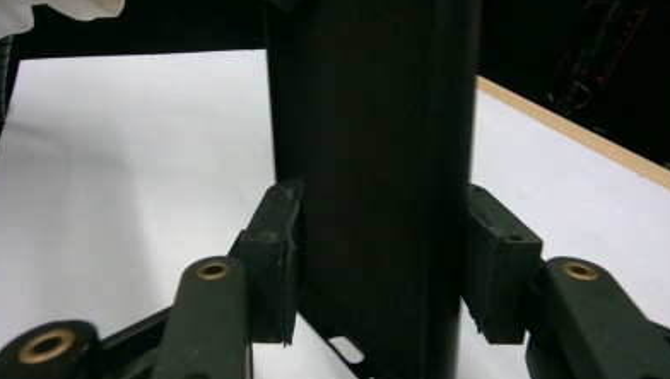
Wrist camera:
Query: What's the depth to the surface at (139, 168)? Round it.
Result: Approximately 0.28m.
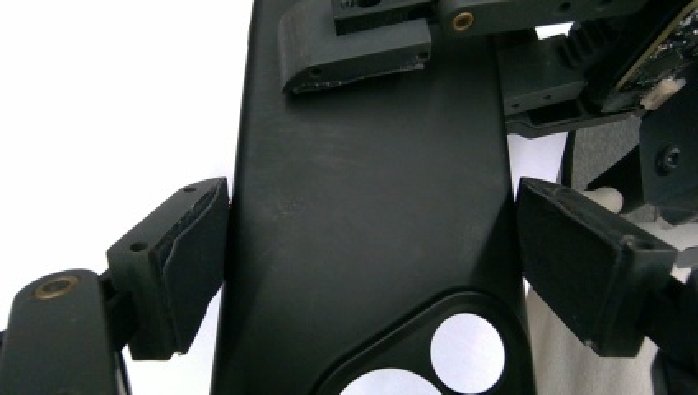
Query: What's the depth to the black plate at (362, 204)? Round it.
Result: Approximately 0.09m.
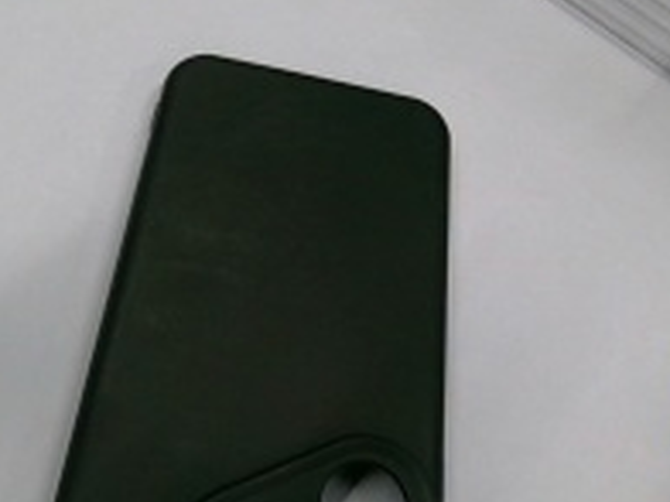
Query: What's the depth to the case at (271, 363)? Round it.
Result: Approximately 0.16m.
